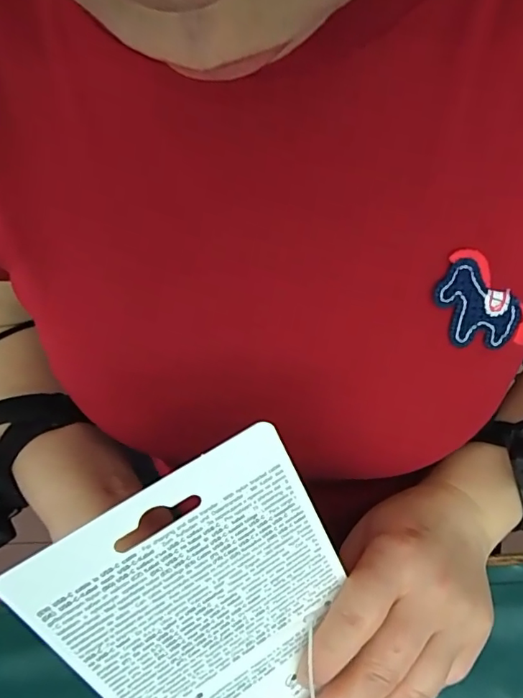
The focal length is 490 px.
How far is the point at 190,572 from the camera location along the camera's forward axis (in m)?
0.177

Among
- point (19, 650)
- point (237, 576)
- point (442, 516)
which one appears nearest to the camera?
point (237, 576)

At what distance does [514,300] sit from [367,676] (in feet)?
0.551

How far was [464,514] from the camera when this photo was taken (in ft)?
0.820

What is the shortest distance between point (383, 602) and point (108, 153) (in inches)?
8.24

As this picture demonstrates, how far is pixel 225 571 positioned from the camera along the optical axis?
183mm

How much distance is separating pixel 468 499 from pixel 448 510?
1.9 centimetres

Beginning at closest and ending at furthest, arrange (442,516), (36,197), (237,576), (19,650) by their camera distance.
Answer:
1. (237,576)
2. (36,197)
3. (442,516)
4. (19,650)

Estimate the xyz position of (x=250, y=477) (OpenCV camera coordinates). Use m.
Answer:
(-0.003, 0.047, 0.176)

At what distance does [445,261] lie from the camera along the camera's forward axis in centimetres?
19.1

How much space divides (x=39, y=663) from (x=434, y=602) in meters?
0.215

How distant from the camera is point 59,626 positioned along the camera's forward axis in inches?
6.46

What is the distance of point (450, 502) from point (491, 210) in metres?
0.152

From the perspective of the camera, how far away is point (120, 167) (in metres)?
0.197

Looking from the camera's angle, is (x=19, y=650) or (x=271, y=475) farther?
(x=19, y=650)

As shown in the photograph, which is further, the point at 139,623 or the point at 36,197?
the point at 36,197

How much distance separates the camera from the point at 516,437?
0.835 feet

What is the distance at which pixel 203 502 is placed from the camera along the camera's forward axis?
17.2cm

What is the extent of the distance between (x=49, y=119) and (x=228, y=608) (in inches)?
7.87

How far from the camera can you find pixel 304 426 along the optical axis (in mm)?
224

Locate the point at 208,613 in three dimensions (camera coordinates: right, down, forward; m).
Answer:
(-0.020, 0.102, 0.184)

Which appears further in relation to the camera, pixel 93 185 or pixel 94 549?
pixel 93 185

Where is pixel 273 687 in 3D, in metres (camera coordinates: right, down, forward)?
(0.006, 0.150, 0.206)
